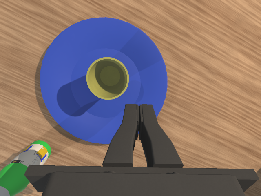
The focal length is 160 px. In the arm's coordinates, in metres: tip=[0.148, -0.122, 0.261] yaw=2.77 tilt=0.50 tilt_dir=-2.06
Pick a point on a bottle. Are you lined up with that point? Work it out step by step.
Bottle: at (19, 166)
Spot straight below the gripper: (126, 86)
Error right in the image ≈ -0.175 m
Error up in the image ≈ -0.125 m
Image right, in the arm's axes = (cos(yaw), sin(yaw)) = (cos(2.77), sin(2.77)) = (-0.932, 0.363)
Image up, in the arm's axes = (-sin(yaw), cos(yaw)) = (-0.363, -0.932)
Move = error right · image right + error up · image up = -0.175 · (-0.932, 0.363) + (-0.125) · (-0.363, -0.932) = (0.208, 0.053) m
New position = tip + move = (0.148, -0.122) + (0.208, 0.053) = (0.356, -0.069) m
Distance to move = √(0.208² + 0.053²) = 0.215 m
Lined up (within 0.02 m)? 0.215 ≥ 0.02, so no
